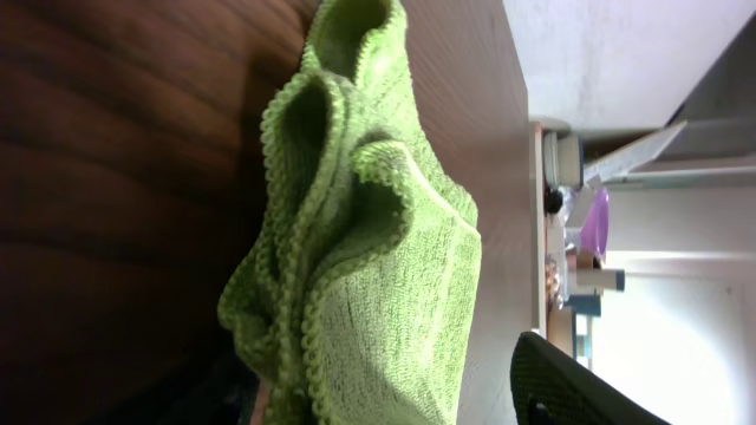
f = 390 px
how much to nudge the hand left or right for the green cloth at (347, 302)
Use cm. -> 0.7 cm to the left
Find how much the green cloth is above or below the end effector axis, per the wrist camera. Use cm. -> 1.2 cm up
